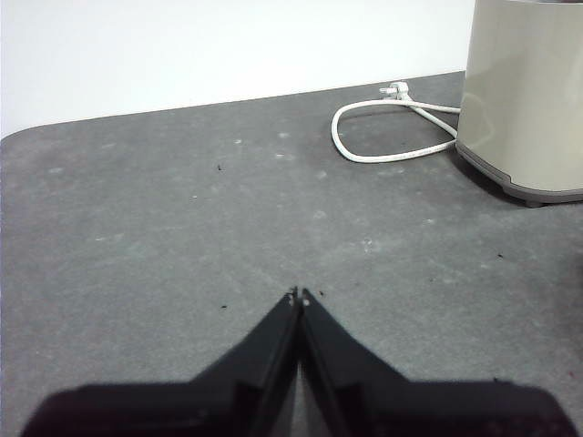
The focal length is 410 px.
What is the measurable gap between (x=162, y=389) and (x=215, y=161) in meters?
0.494

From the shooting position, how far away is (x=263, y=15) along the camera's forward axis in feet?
2.273

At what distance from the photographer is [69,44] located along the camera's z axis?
0.658m

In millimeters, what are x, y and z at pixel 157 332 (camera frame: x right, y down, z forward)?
(-99, 80, 291)

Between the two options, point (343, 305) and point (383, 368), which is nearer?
point (383, 368)

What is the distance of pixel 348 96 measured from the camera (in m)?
0.721

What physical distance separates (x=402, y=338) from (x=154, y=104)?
2.064 feet

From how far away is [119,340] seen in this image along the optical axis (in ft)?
0.943

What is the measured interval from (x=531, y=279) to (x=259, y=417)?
295 mm

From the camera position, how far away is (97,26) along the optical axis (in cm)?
65.4

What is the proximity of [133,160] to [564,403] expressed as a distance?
1.717 ft

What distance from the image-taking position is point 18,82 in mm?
669

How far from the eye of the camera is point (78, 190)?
488 mm

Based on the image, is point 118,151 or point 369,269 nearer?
point 369,269

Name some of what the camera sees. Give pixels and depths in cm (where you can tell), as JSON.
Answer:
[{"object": "toaster", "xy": [527, 101], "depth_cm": 34.0}, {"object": "white cord", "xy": [382, 137]}]

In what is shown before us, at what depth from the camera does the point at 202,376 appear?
82 mm

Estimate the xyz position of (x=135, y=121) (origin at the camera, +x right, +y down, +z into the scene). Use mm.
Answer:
(-272, -163, 693)

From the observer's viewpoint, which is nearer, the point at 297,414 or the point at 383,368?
the point at 383,368
